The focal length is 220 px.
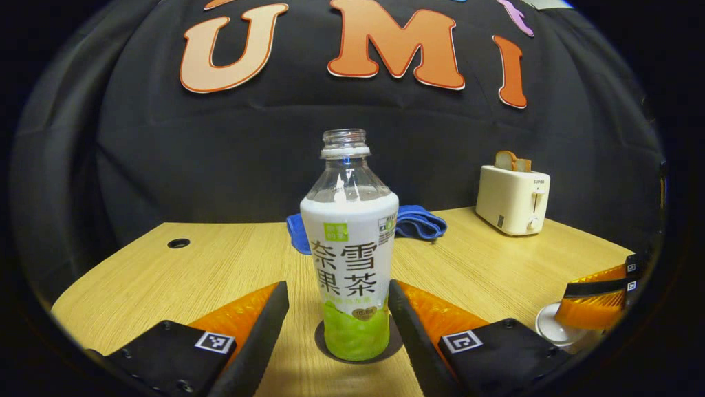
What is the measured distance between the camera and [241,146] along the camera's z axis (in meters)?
0.42

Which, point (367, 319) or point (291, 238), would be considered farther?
point (291, 238)

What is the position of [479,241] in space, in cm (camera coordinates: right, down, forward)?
(25.9, 10.1, 38.8)

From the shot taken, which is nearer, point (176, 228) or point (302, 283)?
point (302, 283)

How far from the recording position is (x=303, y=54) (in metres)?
0.37

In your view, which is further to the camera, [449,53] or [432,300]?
[449,53]

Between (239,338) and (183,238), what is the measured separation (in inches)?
17.41

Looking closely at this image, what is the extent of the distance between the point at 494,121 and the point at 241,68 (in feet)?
2.21

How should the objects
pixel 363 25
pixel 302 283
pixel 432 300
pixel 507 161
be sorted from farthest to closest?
pixel 507 161 > pixel 363 25 > pixel 302 283 > pixel 432 300

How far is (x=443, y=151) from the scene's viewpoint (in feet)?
1.73

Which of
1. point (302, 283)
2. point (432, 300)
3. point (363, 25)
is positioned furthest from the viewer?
point (363, 25)

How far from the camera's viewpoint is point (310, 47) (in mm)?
364

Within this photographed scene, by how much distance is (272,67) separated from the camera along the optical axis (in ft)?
1.21

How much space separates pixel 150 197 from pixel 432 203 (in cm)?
79.6

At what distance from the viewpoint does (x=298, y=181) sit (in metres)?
0.49

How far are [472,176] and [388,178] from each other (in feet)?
0.86

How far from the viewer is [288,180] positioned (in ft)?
1.58

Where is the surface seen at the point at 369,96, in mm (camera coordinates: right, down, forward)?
(40, -250, 430)

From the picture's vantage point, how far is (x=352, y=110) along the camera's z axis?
438mm

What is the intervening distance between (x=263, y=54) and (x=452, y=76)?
46.0 cm

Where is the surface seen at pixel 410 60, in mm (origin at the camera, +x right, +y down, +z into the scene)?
(145, -361, 407)

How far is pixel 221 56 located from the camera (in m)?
0.34

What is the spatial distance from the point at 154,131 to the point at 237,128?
0.818ft
